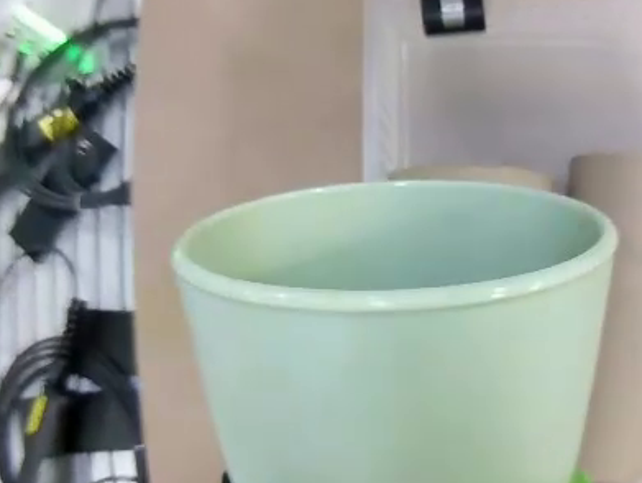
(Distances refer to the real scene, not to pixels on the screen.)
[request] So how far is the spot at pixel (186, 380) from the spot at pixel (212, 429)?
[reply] The distance is about 0.037 meters.
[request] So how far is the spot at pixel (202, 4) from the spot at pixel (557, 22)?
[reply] The distance is about 0.268 meters.
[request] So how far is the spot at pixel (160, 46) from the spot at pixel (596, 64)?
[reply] The distance is about 0.322 meters.
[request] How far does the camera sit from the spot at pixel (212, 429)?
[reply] About 0.365 meters.
